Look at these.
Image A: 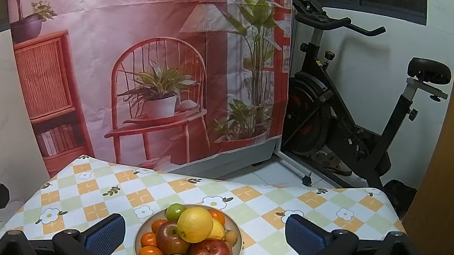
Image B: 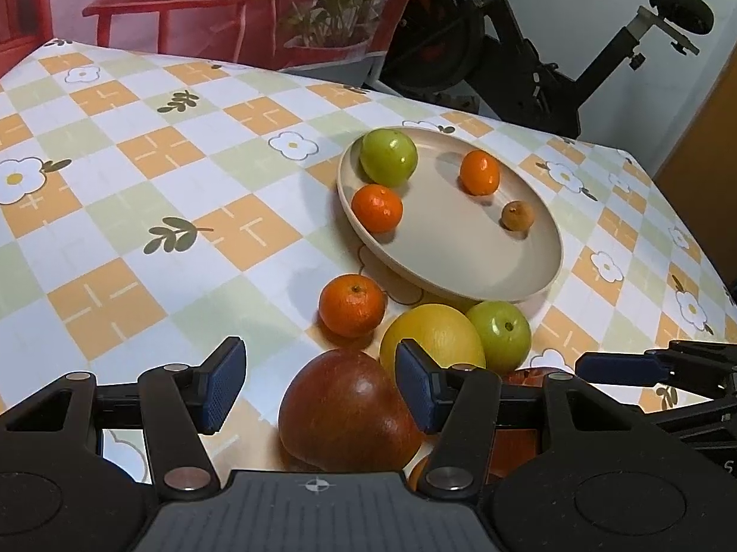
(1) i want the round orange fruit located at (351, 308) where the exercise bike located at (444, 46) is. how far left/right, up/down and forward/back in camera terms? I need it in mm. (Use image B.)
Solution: 386mm right, 666mm up and 1046mm forward
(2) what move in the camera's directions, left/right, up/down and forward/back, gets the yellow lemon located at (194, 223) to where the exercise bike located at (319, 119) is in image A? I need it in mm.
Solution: 647mm right, 295mm up and 915mm forward
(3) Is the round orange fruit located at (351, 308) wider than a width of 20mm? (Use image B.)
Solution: Yes
